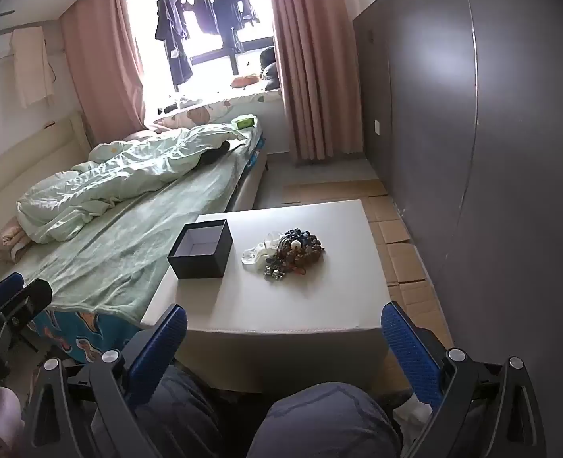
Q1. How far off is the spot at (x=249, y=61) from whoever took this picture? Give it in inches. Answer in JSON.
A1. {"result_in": 92.6}

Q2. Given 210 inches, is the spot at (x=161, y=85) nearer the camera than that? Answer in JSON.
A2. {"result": true}

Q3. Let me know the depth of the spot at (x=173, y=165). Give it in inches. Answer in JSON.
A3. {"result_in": 37.8}

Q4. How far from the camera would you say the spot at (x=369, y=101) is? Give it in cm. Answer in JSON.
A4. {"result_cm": 148.6}

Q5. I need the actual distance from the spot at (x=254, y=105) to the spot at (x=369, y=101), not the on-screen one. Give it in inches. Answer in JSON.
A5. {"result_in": 36.0}

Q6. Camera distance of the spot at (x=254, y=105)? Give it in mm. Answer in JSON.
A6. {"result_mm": 1819}

